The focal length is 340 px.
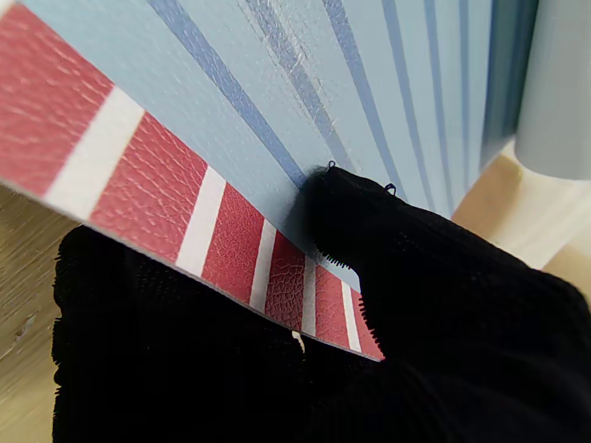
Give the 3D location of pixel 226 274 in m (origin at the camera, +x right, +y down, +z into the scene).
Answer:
(-0.017, 0.013, 0.081)

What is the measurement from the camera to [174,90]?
0.251ft

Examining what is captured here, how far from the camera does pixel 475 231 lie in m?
0.480

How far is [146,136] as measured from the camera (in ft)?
0.229

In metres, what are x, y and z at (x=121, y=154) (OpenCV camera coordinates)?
(-0.033, -0.013, 0.064)

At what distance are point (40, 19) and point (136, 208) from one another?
1.37 inches

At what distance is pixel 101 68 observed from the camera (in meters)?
0.064

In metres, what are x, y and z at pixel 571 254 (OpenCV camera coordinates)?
(0.369, 0.044, 0.449)

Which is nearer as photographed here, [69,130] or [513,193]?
[69,130]

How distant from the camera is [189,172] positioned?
79mm

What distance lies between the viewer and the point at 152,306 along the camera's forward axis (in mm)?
74

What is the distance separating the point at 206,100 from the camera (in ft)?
0.275

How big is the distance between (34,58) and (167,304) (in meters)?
0.052

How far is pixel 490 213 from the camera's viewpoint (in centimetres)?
48.4

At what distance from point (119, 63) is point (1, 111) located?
0.080 ft

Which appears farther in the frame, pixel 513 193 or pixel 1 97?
pixel 513 193

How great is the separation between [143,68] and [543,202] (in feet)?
1.824

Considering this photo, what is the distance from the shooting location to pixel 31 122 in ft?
0.170

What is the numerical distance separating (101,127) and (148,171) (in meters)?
0.012

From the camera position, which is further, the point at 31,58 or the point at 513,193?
the point at 513,193

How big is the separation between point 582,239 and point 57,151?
1.912 ft
